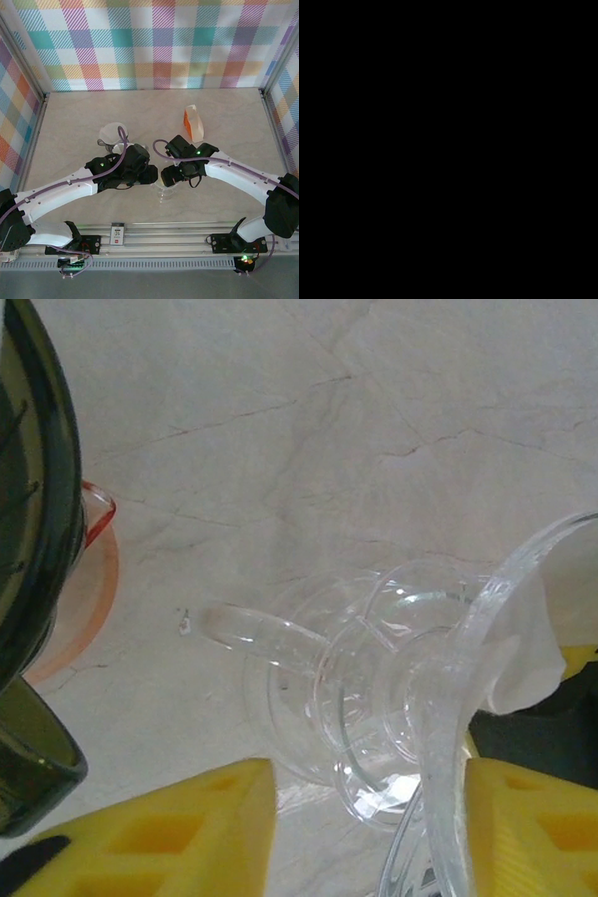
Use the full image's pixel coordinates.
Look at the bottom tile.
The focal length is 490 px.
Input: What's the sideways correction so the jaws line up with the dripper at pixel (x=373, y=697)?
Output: Close to 4 mm to the right.
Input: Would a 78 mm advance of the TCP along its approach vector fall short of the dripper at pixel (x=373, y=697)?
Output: yes
